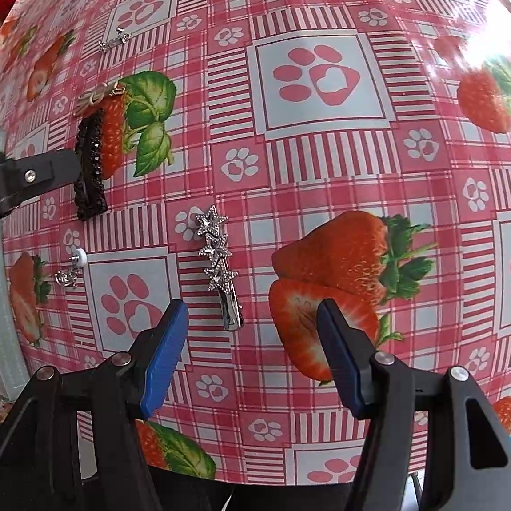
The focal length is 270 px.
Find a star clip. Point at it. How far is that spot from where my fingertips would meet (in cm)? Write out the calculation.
Where the fingertips would meet: pixel (253, 312), depth ≈ 12.9 cm
Star clip: pixel (220, 265), depth ≈ 13.2 cm
Ahead = object depth − fingertip depth = 13.2 − 12.9 = 0.3 cm
Right of the fingertips ≈ -1.6 cm
Down from the fingertips ≈ -2.3 cm
Distance = √(ahead² + right² + down²) = √(0.3² + (-1.6)² + (-2.3)²) = 2.8 cm
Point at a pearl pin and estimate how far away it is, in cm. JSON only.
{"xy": [81, 257], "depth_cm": 15.4}
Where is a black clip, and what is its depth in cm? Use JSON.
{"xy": [89, 168], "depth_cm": 15.3}
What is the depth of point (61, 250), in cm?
16.7
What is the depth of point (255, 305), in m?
0.135
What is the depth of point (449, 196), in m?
0.112
